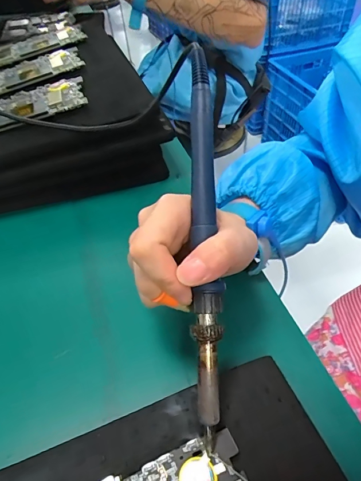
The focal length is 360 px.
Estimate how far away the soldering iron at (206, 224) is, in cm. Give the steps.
Edges: (198, 43), (212, 454)
Real size across the line of sight: about 24.3 cm
Size in pixels = sqrt((212 - 198)^2 + (454 - 43)^2) = 411 px
Depth = focal length * real size / size in pixels = 360 * 24.3 / 411 = 21.3 cm
